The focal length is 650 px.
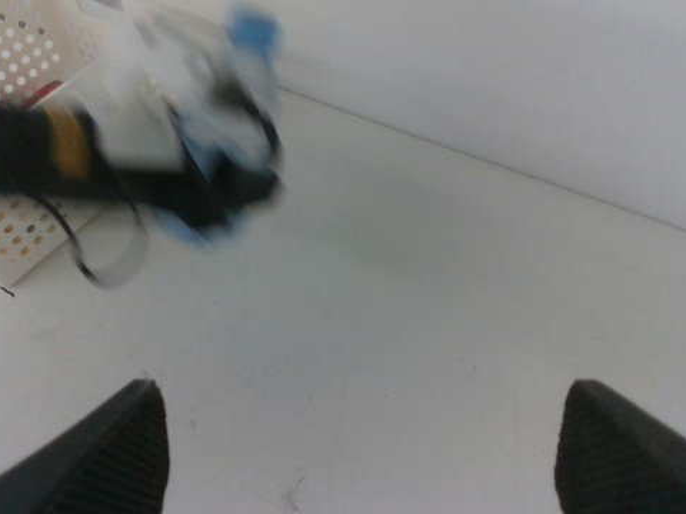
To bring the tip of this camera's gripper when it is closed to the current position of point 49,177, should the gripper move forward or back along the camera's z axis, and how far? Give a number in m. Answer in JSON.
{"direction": "forward", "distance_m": 0.215}

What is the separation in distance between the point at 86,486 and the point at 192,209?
318 millimetres

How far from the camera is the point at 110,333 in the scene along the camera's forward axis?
0.543m

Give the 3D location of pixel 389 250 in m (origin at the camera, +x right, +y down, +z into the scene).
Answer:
(0.042, -0.006, 0.583)

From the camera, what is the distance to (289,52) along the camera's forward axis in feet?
2.361

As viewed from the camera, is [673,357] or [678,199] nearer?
[673,357]

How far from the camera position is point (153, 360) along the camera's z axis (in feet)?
1.721

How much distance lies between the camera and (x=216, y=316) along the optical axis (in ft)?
1.796

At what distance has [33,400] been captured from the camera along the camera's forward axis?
509mm

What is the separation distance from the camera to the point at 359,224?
602mm

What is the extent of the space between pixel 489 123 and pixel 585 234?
14.1cm

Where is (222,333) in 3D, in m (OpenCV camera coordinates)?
(-0.101, 0.064, 0.537)

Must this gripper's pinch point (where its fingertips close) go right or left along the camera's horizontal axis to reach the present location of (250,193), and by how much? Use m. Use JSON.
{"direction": "left", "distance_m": 0.064}

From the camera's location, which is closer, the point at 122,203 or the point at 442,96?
the point at 122,203

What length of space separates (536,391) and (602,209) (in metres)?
0.208

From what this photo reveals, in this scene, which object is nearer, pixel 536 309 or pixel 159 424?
pixel 159 424

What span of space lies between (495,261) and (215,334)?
0.834ft

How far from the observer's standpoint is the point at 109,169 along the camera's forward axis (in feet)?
1.171

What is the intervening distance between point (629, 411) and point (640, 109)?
496 millimetres

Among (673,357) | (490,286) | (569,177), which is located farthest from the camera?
(569,177)

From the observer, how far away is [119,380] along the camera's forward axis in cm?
51.5

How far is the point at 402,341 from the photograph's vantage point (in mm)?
525

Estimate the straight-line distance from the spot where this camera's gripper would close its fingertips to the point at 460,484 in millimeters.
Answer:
365

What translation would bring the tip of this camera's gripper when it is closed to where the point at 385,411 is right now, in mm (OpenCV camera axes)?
(28, 85, 369)

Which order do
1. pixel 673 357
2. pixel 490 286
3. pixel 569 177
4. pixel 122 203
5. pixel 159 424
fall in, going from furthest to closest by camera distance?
pixel 569 177 → pixel 490 286 → pixel 673 357 → pixel 122 203 → pixel 159 424

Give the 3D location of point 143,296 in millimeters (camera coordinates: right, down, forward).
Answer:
(-175, 35, 565)

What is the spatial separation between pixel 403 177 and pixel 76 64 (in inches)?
15.43
